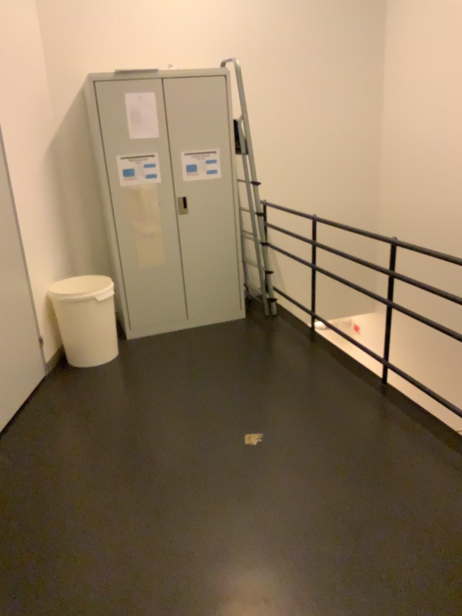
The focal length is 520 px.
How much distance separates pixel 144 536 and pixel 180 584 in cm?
29

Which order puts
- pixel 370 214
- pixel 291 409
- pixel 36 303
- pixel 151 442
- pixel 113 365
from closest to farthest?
pixel 151 442, pixel 291 409, pixel 36 303, pixel 113 365, pixel 370 214

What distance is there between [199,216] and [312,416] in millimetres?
1844

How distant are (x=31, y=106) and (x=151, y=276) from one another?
4.69 feet

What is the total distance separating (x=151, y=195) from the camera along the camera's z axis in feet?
12.4

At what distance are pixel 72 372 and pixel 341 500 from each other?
2112mm

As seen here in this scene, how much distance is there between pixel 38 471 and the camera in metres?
2.50

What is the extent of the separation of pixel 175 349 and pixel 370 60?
10.1 ft

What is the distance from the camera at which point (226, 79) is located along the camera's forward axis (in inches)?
147

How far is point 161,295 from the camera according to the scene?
4.04m

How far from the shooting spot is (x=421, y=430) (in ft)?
8.66

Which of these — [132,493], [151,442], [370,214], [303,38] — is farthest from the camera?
[370,214]

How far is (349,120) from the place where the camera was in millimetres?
4672

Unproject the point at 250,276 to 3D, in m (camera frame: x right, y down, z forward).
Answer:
(0.17, -0.20, 4.26)

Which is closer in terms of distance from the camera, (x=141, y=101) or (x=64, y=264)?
(x=141, y=101)

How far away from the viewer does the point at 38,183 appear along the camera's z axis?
3.60 m

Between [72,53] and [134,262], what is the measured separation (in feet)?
5.25

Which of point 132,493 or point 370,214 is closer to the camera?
point 132,493

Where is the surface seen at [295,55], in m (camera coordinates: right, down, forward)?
(0.56, -2.07, 4.35)

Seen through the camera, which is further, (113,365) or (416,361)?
(416,361)

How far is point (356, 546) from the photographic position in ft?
6.37

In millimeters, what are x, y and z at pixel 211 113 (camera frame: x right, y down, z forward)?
(-133, -1375, 3770)

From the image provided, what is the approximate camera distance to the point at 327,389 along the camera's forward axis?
10.2 feet
